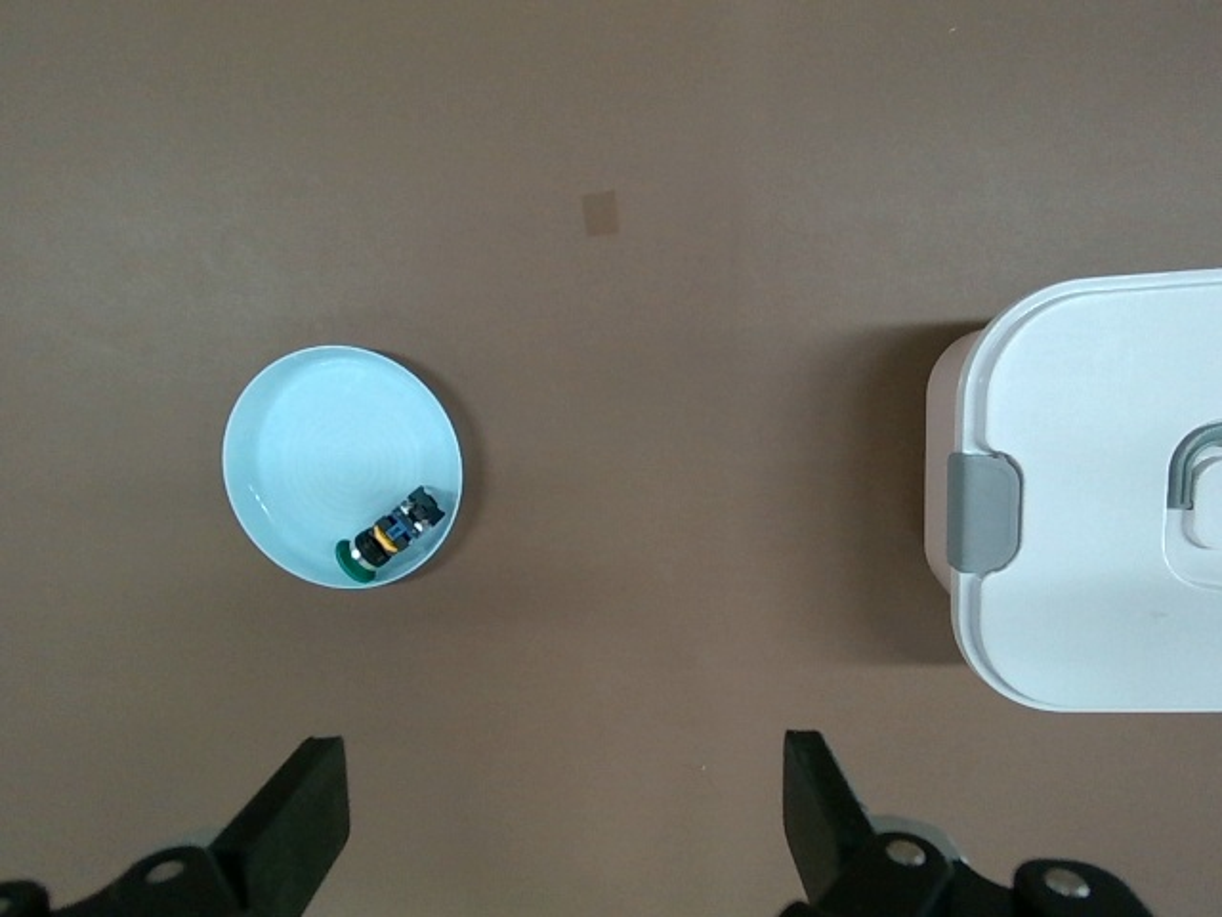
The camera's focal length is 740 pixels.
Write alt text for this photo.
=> A gripper's view of a round dish and a lidded container on a brown surface.
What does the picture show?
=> Seen from above, a light blue plate holds a small green-capped part, with a white-lidded box to the right and black gripper fingers at the bottom edge.
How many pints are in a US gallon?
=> Eight pints
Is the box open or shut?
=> The box is shut, with its lid on.
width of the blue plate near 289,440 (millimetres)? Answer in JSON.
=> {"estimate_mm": 184}
